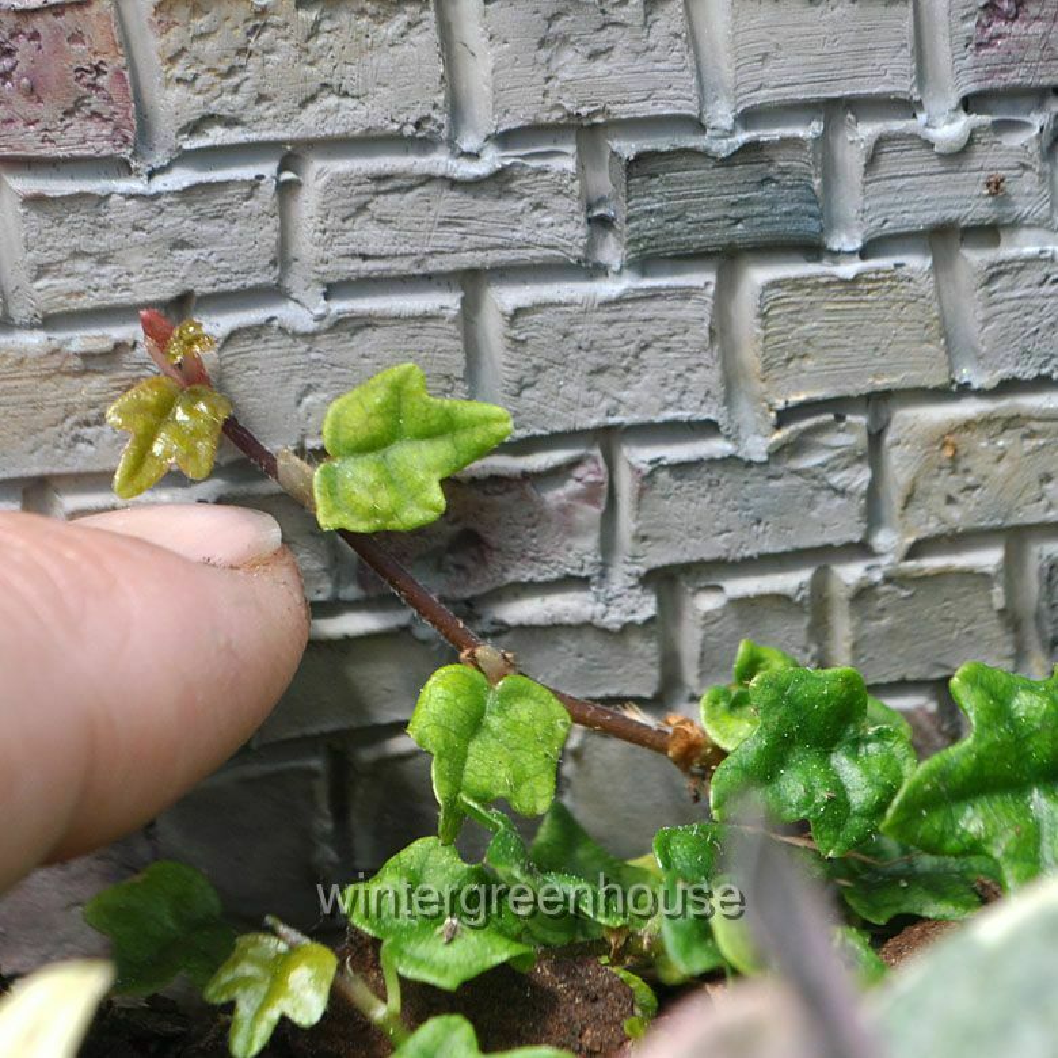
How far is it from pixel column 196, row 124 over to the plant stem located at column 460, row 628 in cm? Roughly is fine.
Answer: approx. 4 cm
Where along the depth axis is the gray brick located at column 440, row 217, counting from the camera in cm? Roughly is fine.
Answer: approx. 11 cm
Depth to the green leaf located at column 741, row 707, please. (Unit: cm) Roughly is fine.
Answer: approx. 11 cm
